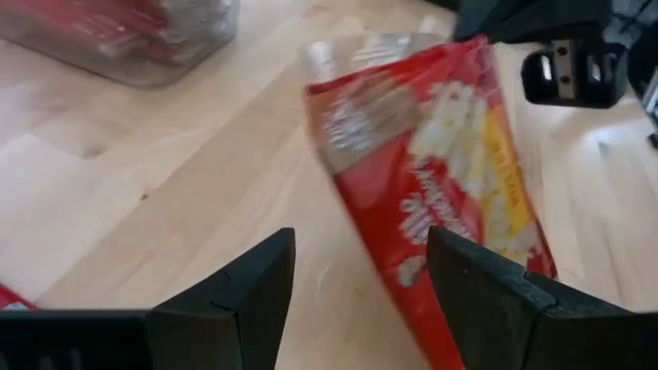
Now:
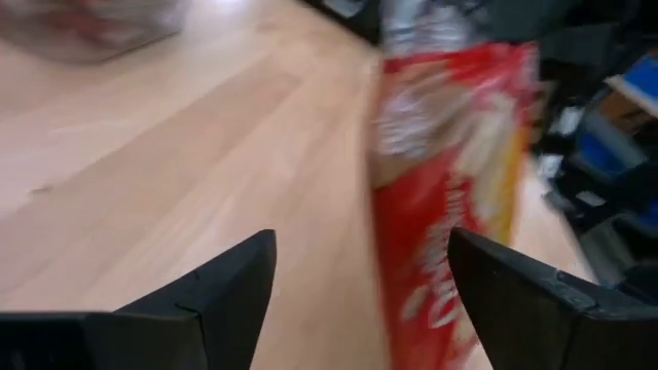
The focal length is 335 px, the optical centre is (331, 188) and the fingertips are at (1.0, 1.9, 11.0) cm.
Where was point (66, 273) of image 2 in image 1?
[163, 264]
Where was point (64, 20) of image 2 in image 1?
[142, 53]
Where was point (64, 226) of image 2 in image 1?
[160, 225]
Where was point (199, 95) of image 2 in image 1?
[255, 94]
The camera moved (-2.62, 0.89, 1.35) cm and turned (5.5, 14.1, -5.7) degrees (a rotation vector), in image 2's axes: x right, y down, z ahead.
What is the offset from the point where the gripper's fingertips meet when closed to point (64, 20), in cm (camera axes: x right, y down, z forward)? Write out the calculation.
Same point in image 1: (142, 53)
Lens distortion: small
Without the rotation = (142, 53) rotated by (-5.5, -14.1, 5.7) degrees = (41, 43)
Parallax in x = 41 - 64 = -23 px
Pixels from centre = 41 - 331 = -290 px
Depth = (focal length * move right - pixels from centre * move ahead) / parallax = (335 * (-2.62) - (-290) * 1.35) / (-23) = (-877.7 - (-391.5)) / (-23) = -486.2 / (-23) = 21.1 cm
Right of the camera: about -17.1 cm
Down from the camera: about -10.8 cm
From the fingertips = (right, down, depth) - fingertips = (-17.1, -10.8, 21.1) - (1.0, 1.9, 11.0) = (-18.1, -12.7, 10.1) cm
Between the fingers? no
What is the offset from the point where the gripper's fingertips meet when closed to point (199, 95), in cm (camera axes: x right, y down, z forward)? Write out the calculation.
Same point in image 1: (255, 94)
Lens distortion: small
Without the rotation = (255, 94) rotated by (-5.5, -14.1, 5.7) degrees = (174, 110)
Parallax in x = 174 - 199 = -25 px
Pixels from centre = 174 - 331 = -157 px
Depth = (focal length * move right - pixels from centre * move ahead) / parallax = (335 * (-2.62) - (-157) * 1.35) / (-25) = (-877.7 - (-211.95)) / (-25) = -665.75 / (-25) = 26.6 cm
Right of the camera: about -10.6 cm
Down from the camera: about -7.5 cm
From the fingertips = (right, down, depth) - fingertips = (-10.6, -7.5, 26.6) - (1.0, 1.9, 11.0) = (-11.6, -9.4, 15.6) cm
Between the fingers? no
